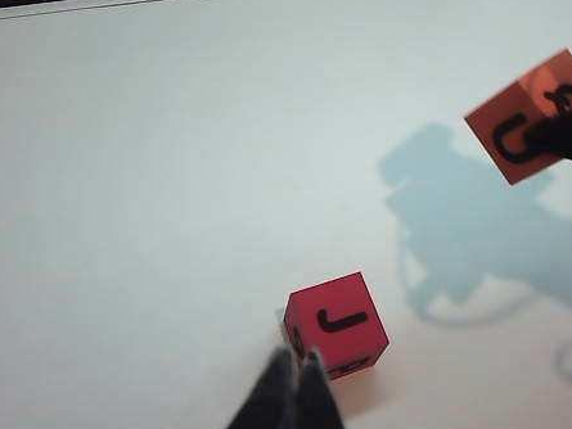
From the end effector fingertips to the red block located at (x=336, y=325) it is 29.5 cm.
